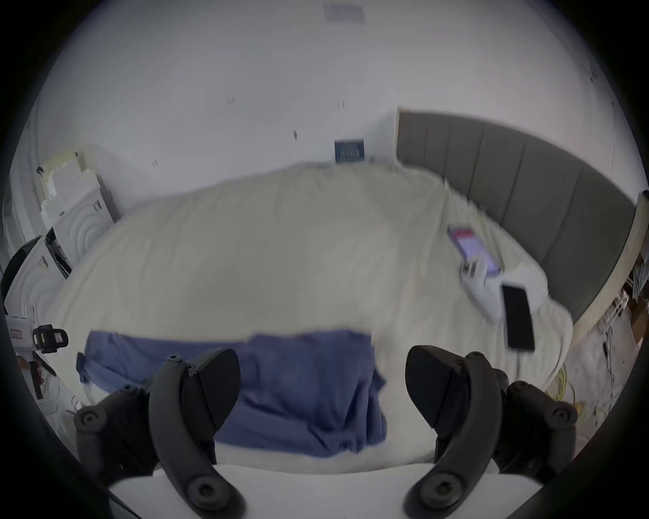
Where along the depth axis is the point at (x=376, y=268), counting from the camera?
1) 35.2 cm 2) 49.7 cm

1

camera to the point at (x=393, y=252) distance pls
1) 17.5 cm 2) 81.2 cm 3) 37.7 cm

3

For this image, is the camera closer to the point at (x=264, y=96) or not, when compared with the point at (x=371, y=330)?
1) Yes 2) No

2

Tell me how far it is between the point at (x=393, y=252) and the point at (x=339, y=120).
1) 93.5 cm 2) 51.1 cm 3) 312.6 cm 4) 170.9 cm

1

